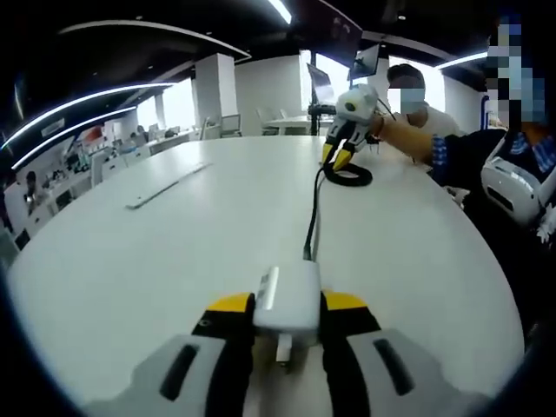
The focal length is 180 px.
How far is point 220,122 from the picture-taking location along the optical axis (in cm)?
350.2

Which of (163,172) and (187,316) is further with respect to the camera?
(163,172)

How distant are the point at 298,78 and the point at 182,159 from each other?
4.99m

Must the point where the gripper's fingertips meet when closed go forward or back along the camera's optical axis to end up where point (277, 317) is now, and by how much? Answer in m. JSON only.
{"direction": "back", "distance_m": 0.048}

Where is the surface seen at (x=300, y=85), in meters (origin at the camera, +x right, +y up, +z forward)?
(0.478, 3.361, 4.232)

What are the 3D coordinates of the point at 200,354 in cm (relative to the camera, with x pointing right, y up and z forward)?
(-2.9, -5.2, 4.5)

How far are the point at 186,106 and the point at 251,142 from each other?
565.1cm

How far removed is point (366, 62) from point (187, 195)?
186.0 cm

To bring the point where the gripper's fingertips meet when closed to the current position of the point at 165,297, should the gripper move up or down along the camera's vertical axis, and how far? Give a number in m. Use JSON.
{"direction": "down", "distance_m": 0.026}

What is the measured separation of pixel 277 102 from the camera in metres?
4.57

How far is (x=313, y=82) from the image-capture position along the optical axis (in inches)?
30.46

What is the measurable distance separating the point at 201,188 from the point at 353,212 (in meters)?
0.26

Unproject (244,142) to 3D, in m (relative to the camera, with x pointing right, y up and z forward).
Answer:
(-0.165, 0.281, 0.748)

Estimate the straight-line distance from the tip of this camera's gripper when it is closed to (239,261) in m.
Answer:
0.05

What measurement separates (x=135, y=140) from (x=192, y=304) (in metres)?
3.62

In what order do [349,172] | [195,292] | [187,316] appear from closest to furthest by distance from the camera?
[187,316], [195,292], [349,172]

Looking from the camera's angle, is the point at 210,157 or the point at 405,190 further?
the point at 210,157

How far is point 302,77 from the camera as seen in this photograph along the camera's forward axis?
4.11 m

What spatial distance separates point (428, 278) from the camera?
118 millimetres

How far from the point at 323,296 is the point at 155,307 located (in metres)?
0.13

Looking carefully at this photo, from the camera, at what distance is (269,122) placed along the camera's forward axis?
8.034ft

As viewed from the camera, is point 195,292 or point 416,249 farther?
point 416,249

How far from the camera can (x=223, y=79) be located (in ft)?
11.80

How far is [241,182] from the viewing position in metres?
0.33

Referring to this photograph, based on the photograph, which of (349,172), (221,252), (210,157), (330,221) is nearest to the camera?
(221,252)

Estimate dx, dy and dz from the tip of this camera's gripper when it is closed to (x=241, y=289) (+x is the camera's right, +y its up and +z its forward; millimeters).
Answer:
(-29, -14, 8)

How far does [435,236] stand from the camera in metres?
0.16
